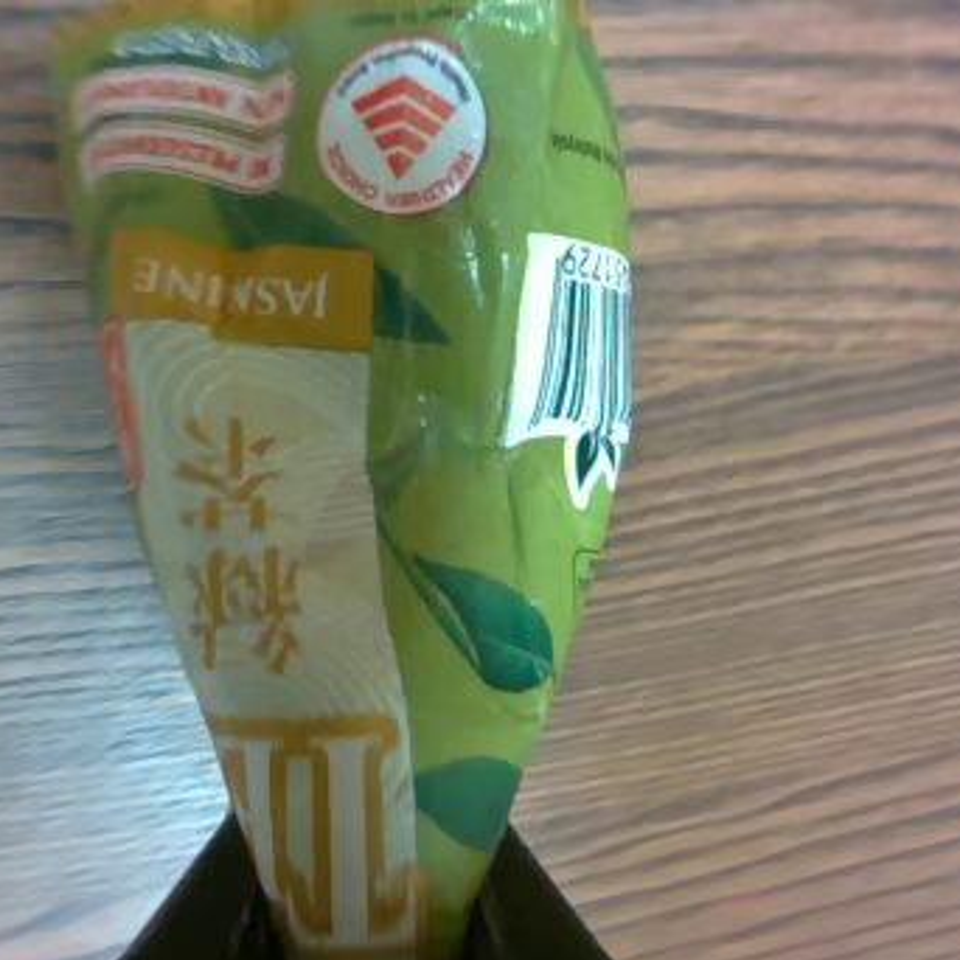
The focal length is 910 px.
Operator: Were the wrist camera rolled upside down about its lens axis, would the green packet at pixel [346, 158] show up to the right or left of the barcode?
Robot: right
Operator: If paper is unrolled rightward across the image from beyond both, which of the barcode or the green packet at pixel [346, 158] vanishes under it first?
Robot: the green packet
